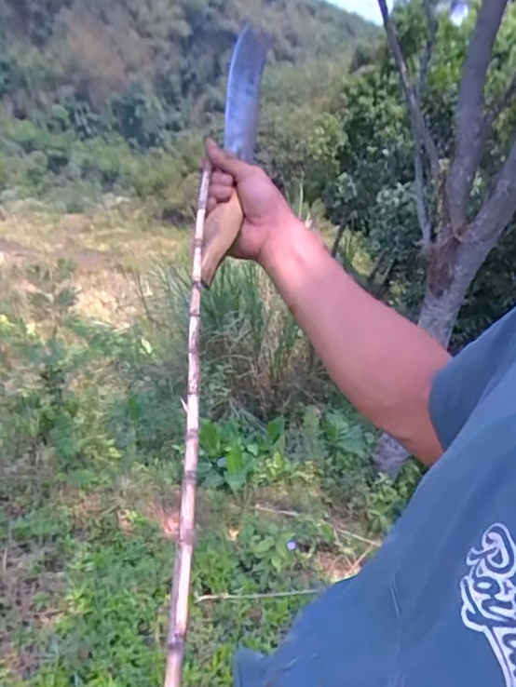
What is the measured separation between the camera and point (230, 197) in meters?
0.549

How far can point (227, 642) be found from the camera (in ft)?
4.759

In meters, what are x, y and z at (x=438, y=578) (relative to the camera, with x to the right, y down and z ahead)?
(0.072, 0.094, 0.215)

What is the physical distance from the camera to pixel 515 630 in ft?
0.550

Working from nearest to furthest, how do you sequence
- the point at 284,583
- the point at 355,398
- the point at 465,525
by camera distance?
the point at 465,525
the point at 355,398
the point at 284,583

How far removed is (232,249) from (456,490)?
36.6 cm

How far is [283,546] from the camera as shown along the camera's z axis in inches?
71.19

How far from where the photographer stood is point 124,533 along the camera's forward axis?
2.725 m

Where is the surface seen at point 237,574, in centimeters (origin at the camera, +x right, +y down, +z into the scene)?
(-6.4, 74.5, 172.6)

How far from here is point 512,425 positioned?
0.726 ft

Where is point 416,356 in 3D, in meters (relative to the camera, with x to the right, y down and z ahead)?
(0.147, 0.012, 0.496)

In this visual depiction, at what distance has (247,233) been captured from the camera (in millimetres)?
542

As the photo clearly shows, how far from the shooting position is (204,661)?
4.609 ft

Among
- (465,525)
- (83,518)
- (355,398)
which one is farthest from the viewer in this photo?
(83,518)

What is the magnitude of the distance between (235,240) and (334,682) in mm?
393

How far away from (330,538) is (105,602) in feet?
2.978

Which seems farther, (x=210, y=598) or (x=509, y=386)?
(x=210, y=598)

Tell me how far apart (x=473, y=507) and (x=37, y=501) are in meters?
2.816

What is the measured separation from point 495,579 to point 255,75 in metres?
0.665

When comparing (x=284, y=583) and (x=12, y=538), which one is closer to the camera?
(x=284, y=583)

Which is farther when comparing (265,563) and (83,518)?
(83,518)

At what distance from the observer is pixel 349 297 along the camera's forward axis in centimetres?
53.6
